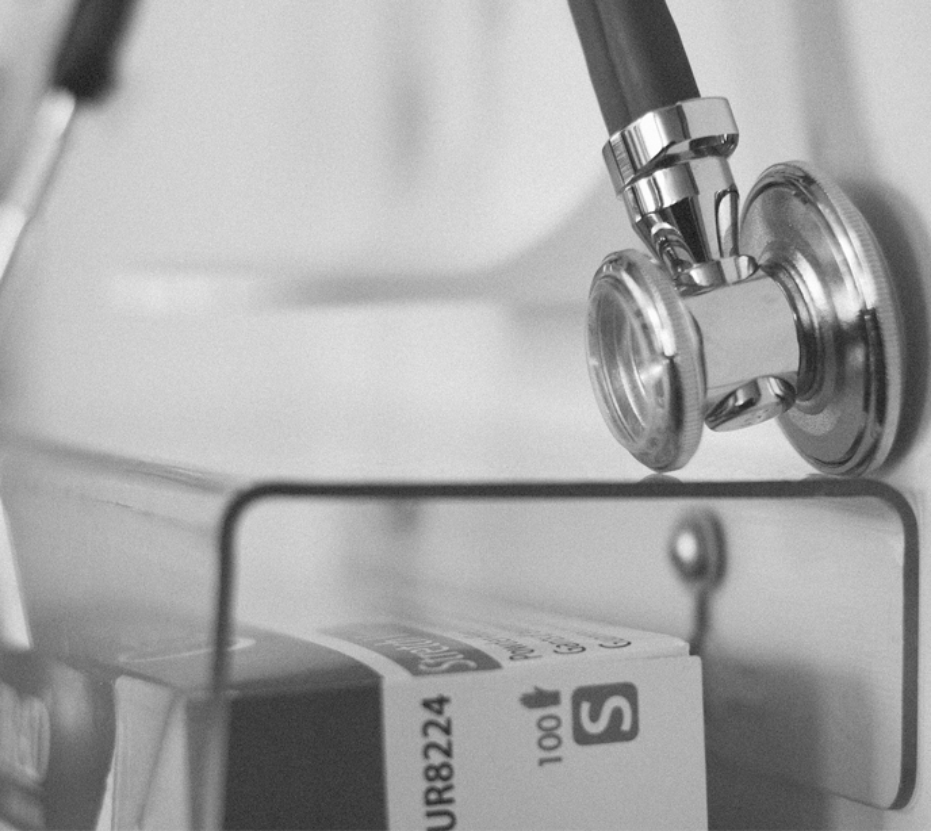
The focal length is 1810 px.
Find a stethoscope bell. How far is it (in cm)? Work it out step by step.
Location: (742, 305)
Edge pixels: (625, 129), (853, 473)
Span in the image = √((853 − 625)² + (473 − 129)²) = 413 px
Physical span ≈ 5.9 cm
Distance = focal length × physical span / span in the image = 1810 × 5.9 / 413 = 25.9 cm
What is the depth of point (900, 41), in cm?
26.5
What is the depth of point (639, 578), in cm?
27.2
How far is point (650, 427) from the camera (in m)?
0.255
